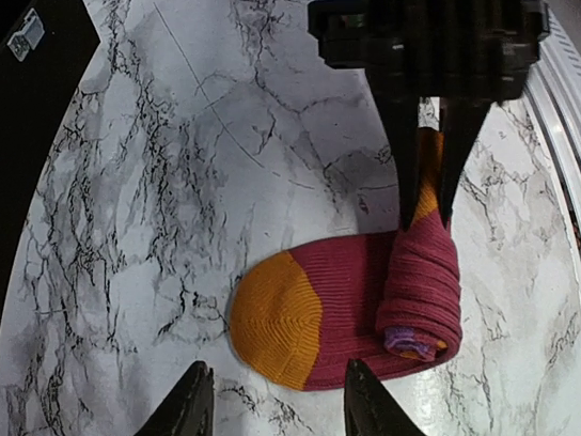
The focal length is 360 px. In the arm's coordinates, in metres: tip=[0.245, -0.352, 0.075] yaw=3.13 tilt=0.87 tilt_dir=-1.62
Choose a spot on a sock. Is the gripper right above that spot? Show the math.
Sock: at (373, 299)
Where the gripper would land: (274, 367)
Gap right in the image ≈ 0.047 m
Gap up in the image ≈ 0.030 m
Image right, in the arm's axes = (cos(yaw), sin(yaw)) = (cos(3.13), sin(3.13)) = (-1.000, 0.012)
Image up, in the arm's axes = (-sin(yaw), cos(yaw)) = (-0.012, -1.000)
Move = gap right × image right + gap up × image up = 0.047 × (-1.000, 0.012) + 0.030 × (-0.012, -1.000) = (-0.047, -0.029) m
New position = tip + move = (0.245, -0.352) + (-0.047, -0.029) = (0.198, -0.381) m
Length of the move = √((-0.047)² + (-0.029)²) = 0.055 m
Lined up (within 0.02 m)? 0.055 ≥ 0.02, so no
